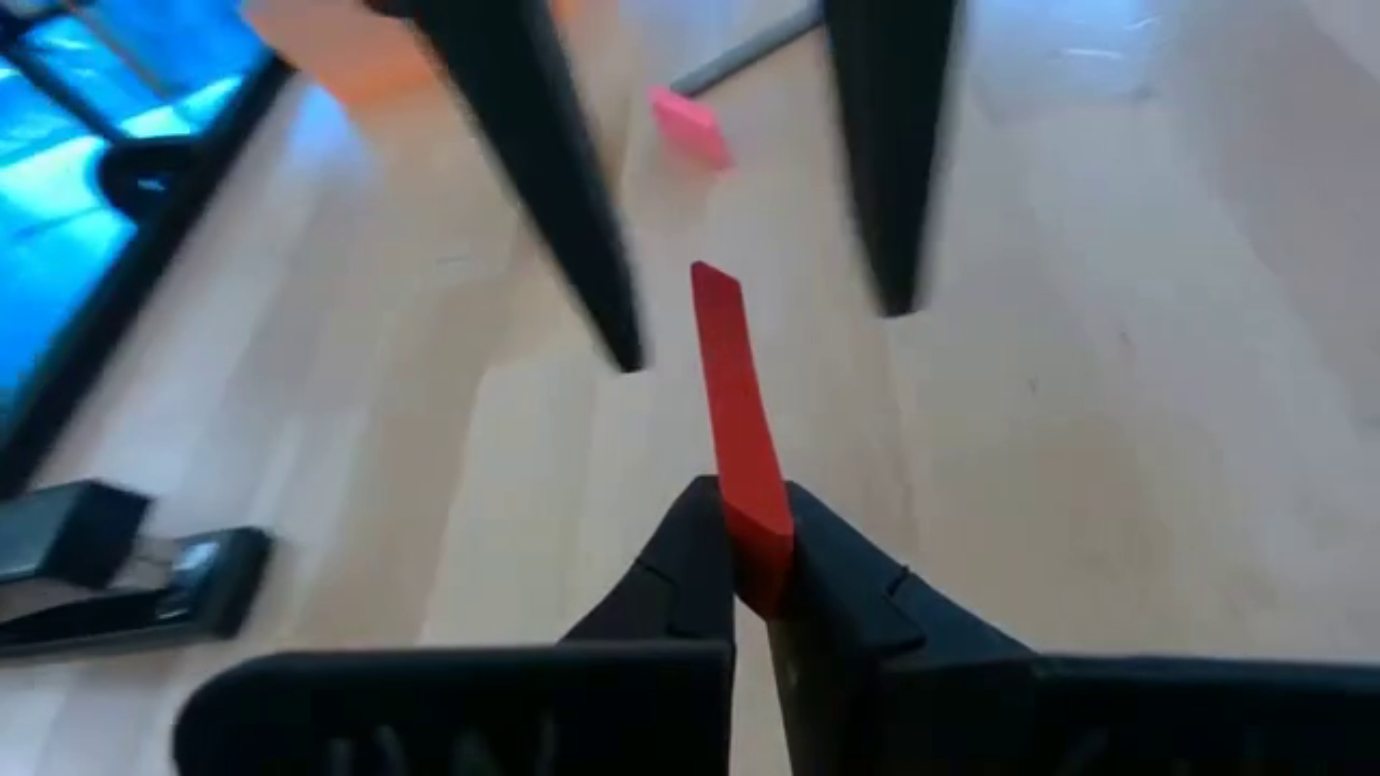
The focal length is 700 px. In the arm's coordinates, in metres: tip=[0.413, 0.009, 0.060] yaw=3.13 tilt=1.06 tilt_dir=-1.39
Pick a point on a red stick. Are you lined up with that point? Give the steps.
Red stick: pixel (734, 410)
Where the gripper would land if lowered vertically: (761, 517)
Gap right in the image: about 0.001 m
Gap up in the image: about 0.007 m
Image right, in the arm's axes = (cos(yaw), sin(yaw)) = (cos(3.13), sin(3.13)) = (-1.000, 0.012)
Image up, in the arm's axes = (-sin(yaw), cos(yaw)) = (-0.012, -1.000)
Move = gap right * image right + gap up * image up = 0.001 * (-1.000, 0.012) + 0.007 * (-0.012, -1.000) = (-0.001, -0.007) m
Goal = tip + move = (0.413, 0.009) + (-0.001, -0.007) = (0.412, 0.002) m
Length of the move = sqrt((-0.001)^2 + (-0.007)^2) = 0.007 m
Lined up (within 0.02 m)? 0.007 < 0.02, so yes
